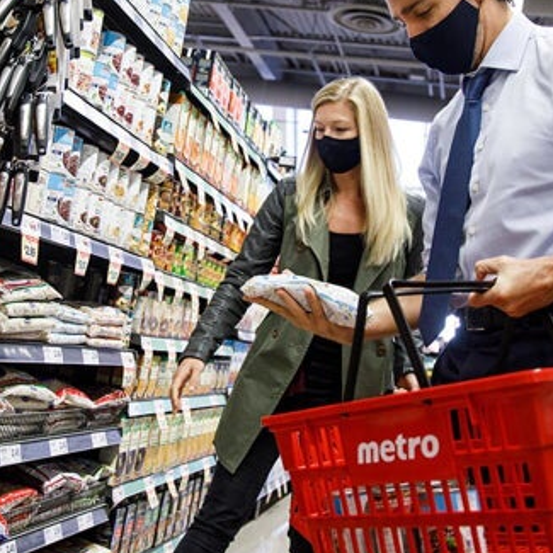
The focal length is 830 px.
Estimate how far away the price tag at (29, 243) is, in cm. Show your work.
Edge pixels: (30, 216), (31, 265)
Physical span ≈ 14.7 cm
Span in pixels = √((31 − 30)² + (265 − 216)²) = 49 px
Distance from the camera = focal length × physical span / span in pixels = 830 × 14.7 / 49 = 249.0 cm
